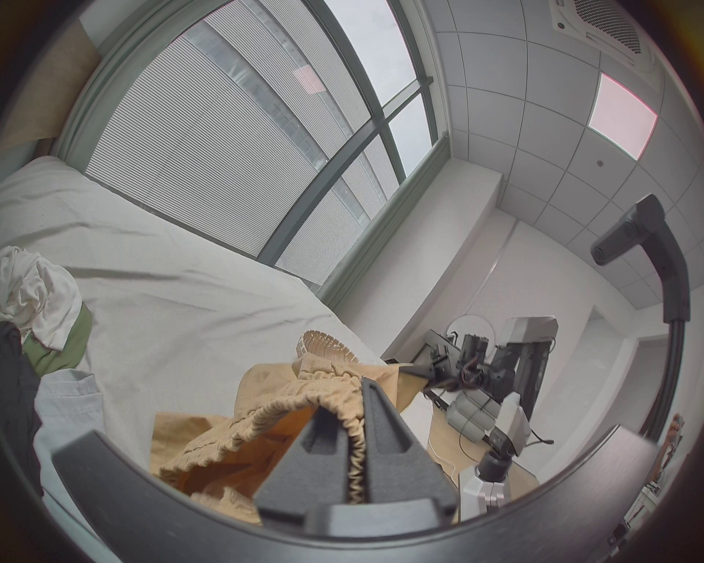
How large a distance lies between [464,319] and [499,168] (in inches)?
80.16

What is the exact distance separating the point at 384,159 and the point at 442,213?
0.968 meters

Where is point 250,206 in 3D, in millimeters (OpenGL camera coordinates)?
(-717, 534, -1188)

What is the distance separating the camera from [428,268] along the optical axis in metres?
2.013

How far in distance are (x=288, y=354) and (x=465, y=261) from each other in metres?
2.671

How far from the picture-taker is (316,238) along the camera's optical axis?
1653 mm

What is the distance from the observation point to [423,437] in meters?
0.581

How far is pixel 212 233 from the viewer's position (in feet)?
3.529

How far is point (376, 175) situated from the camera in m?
1.729

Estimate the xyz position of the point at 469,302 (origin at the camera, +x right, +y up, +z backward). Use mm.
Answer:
(1607, -284, -2335)

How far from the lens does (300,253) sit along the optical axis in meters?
1.618

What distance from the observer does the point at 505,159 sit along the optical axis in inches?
62.95

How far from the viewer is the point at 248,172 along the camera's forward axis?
1039mm

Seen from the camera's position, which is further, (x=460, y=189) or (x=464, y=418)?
(x=460, y=189)

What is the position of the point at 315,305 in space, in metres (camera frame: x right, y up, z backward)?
(-0.260, -0.170, -1.340)

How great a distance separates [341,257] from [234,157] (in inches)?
53.60

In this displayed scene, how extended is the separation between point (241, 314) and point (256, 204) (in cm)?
95.6

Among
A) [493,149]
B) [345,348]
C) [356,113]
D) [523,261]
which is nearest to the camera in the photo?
[345,348]

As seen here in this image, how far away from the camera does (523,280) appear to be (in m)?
2.066

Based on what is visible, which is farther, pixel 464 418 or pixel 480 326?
pixel 480 326

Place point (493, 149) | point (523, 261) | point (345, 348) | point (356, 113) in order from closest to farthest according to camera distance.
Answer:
point (345, 348), point (356, 113), point (493, 149), point (523, 261)

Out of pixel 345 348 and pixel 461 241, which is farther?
pixel 461 241

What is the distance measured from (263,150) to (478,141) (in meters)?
2.344
